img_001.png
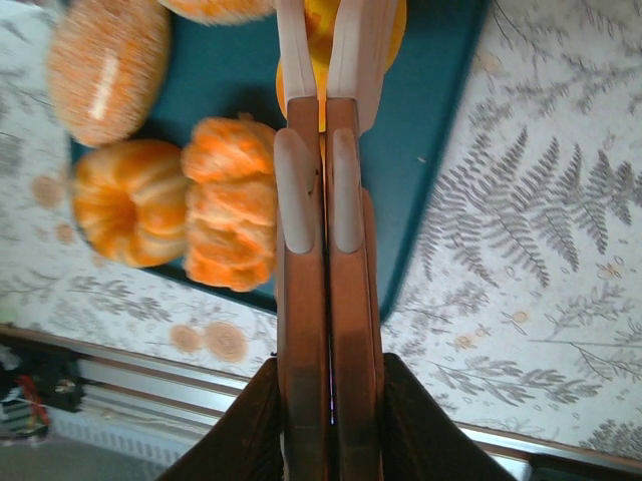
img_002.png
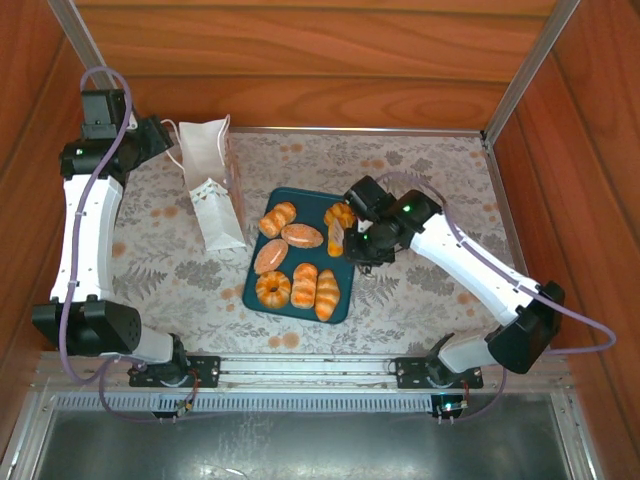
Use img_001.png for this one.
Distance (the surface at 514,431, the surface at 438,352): 8.3 cm.
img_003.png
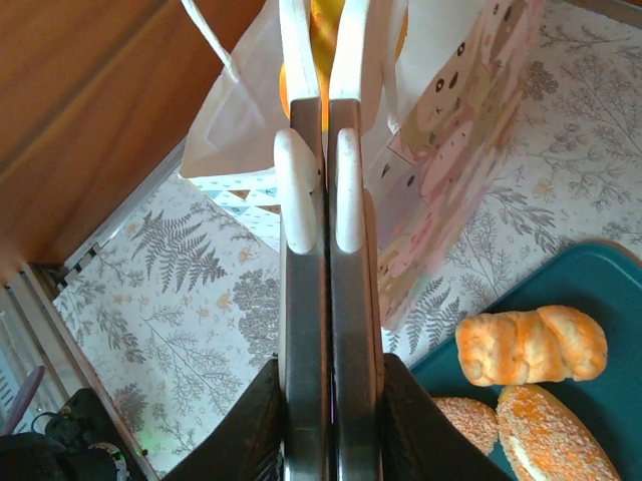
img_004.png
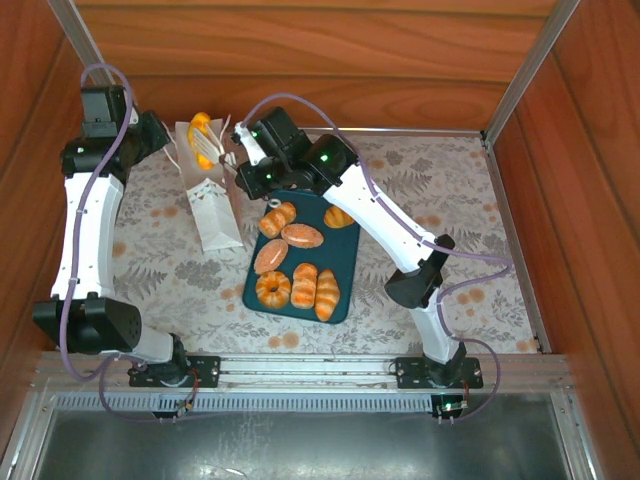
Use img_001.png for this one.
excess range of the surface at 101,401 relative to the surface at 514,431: 10.5 cm.
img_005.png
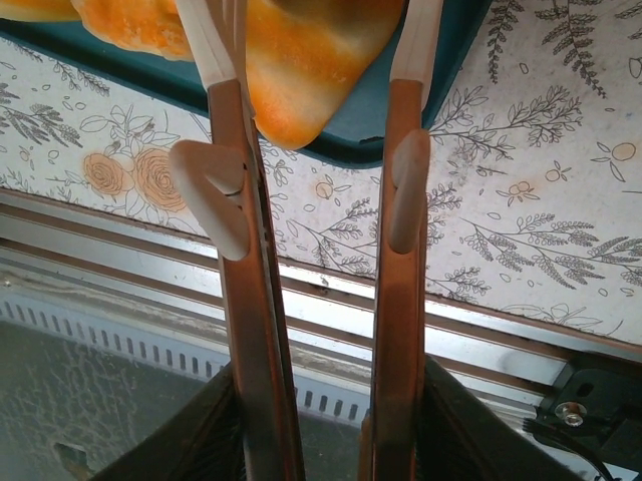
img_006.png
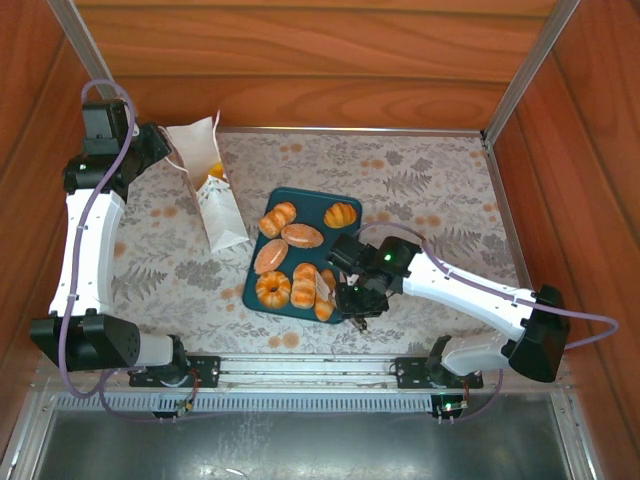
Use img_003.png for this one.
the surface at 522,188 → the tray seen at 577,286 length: 10.8 cm.
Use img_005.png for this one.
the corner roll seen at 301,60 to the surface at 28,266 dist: 26.9 cm.
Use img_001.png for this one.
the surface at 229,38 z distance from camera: 24.6 cm.
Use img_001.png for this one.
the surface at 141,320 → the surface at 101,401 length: 11.6 cm.
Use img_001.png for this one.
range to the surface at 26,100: 31.1 cm.
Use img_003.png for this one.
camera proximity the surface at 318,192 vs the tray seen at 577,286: The surface at 318,192.
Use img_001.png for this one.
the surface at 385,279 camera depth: 27.1 cm.
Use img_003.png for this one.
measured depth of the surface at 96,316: 50.0 cm.
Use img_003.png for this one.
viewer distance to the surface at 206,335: 44.8 cm.
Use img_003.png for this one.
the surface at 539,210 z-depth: 38.4 cm.
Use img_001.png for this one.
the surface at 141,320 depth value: 35.1 cm.
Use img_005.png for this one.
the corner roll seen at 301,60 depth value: 13.9 cm.
